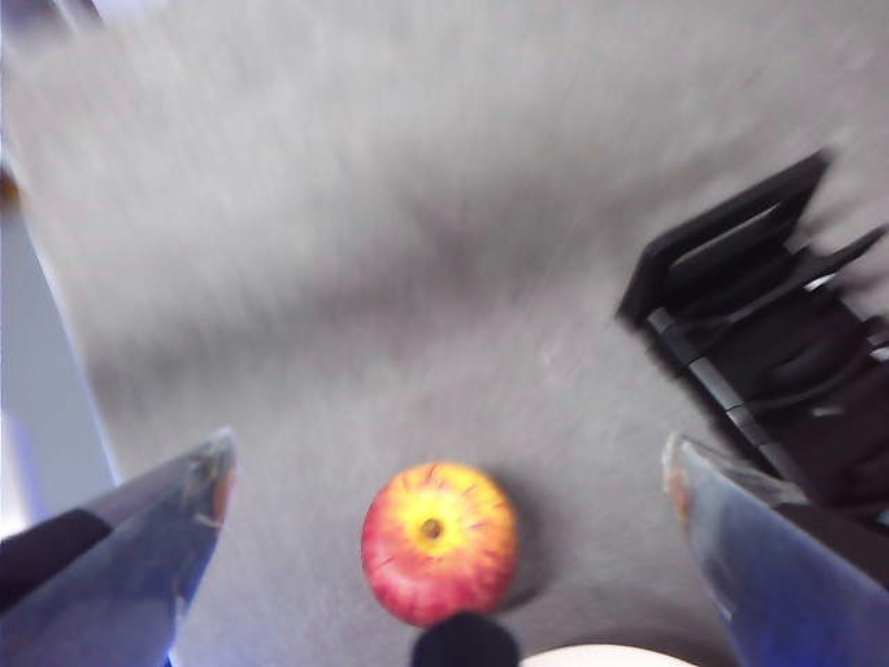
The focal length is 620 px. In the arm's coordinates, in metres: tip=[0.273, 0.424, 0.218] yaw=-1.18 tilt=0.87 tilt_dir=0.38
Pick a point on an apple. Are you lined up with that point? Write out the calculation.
Apple: at (441, 539)
Where the gripper would land if lowered vertically: (445, 558)
Offset right in the image ≈ -0.002 m
Offset up in the image ≈ 0.007 m
Image right, in the arm's axes = (cos(yaw), sin(yaw)) = (cos(-1.18), sin(-1.18)) = (0.381, -0.925)
Image up, in the arm's axes = (-sin(yaw), cos(yaw)) = (0.925, 0.381)
Move = offset right · image right + offset up · image up = -0.002 · (0.381, -0.925) + 0.007 · (0.925, 0.381) = (0.006, 0.005) m
Goal = tip + move = (0.273, 0.424) + (0.006, 0.005) = (0.279, 0.429) m
Distance to move = √(0.006² + 0.005²) = 0.008 m
Lined up (within 0.02 m)? 0.008 < 0.02, so yes
